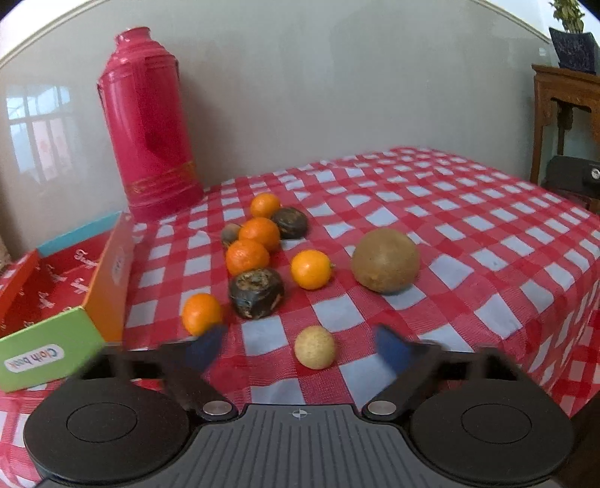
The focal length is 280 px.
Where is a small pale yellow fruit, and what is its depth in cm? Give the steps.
Position in the image: (314, 347)
Edge pixels: (296, 337), (335, 359)
Span in pixels = √((335 − 296)² + (359 − 337)²) = 45 px
True span ≈ 2.6 cm
Depth = focal length × true span ÷ span in pixels = 280 × 2.6 ÷ 45 = 16.2 cm
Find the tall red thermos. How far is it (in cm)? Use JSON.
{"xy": [148, 124], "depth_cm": 35.0}
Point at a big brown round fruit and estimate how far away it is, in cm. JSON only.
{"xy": [384, 260], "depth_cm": 19.6}
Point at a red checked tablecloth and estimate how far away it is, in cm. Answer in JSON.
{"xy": [468, 240], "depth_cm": 25.9}
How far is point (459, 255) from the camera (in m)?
0.234
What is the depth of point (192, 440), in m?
0.049
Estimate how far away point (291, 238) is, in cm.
30.5
